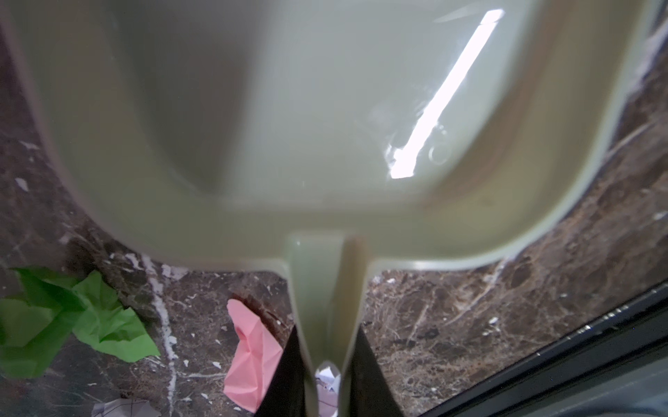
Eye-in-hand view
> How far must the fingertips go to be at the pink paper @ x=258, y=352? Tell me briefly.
6.1 cm.
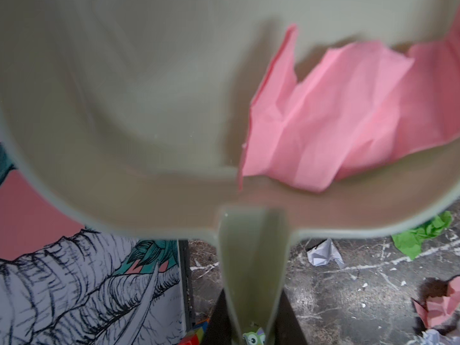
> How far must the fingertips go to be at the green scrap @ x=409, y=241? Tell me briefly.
33.5 cm.
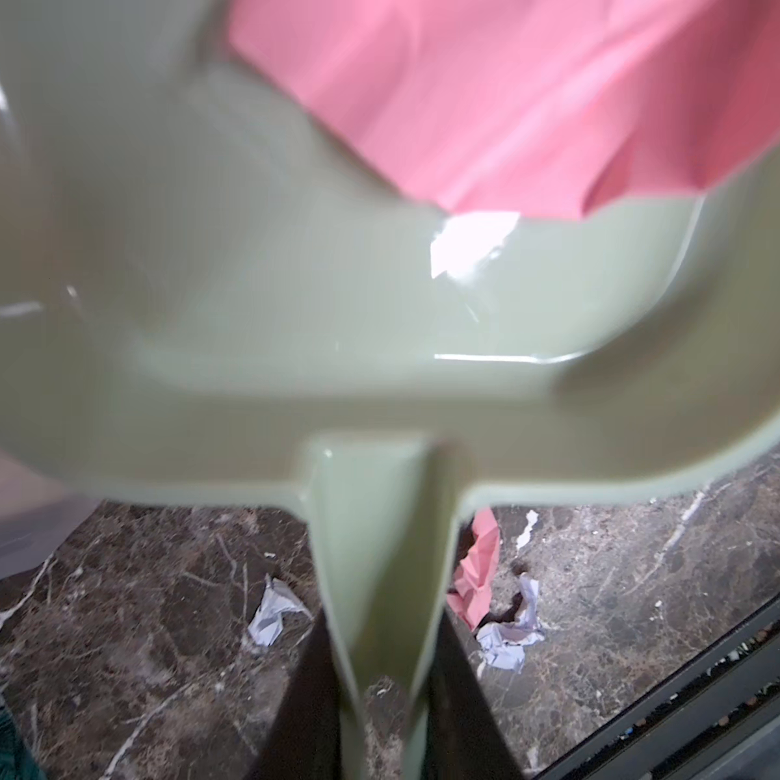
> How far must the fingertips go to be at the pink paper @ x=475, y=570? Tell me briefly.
26.1 cm.
